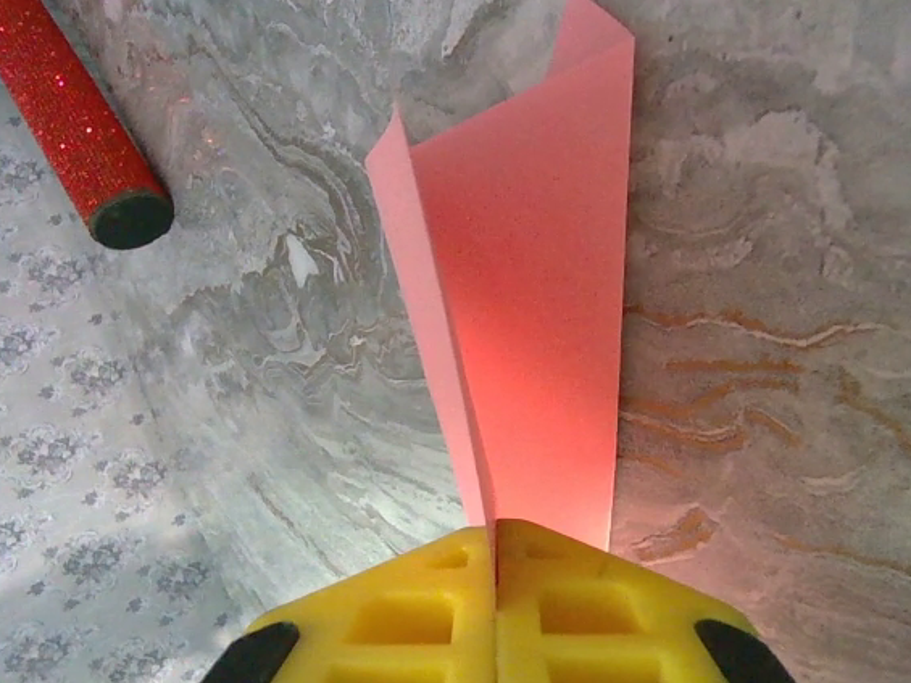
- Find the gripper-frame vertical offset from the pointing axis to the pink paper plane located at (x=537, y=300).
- 2.5 cm up.
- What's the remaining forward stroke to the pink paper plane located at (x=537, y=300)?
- 3.8 cm.
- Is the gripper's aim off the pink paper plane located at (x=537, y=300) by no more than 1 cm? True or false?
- False.
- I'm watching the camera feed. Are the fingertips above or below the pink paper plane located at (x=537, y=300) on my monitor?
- Below.
